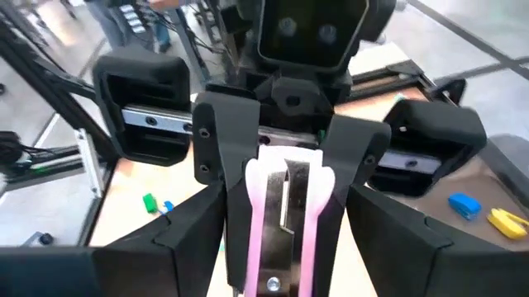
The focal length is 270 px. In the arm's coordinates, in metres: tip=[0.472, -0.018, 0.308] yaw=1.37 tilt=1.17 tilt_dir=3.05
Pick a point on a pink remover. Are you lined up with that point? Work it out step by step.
Pink remover: at (285, 197)
Where the gripper would land, going straight down: (288, 193)
Error right in the picture ≈ 0.001 m
Error up in the picture ≈ -0.013 m
Picture right, in the arm's axes = (cos(yaw), sin(yaw)) = (cos(1.37), sin(1.37)) = (0.199, 0.980)
Picture up, in the arm's axes = (-sin(yaw), cos(yaw)) = (-0.980, 0.199)
Move = error right × picture right + error up × picture up = 0.001 × (0.199, 0.980) + (-0.013) × (-0.980, 0.199) = (0.013, -0.002) m
Target = tip + move = (0.472, -0.018) + (0.013, -0.002) = (0.485, -0.020) m
Length of the move = √(0.013² + (-0.002)²) = 0.013 m
Lined up (within 0.02 m)? 0.013 < 0.02, so yes
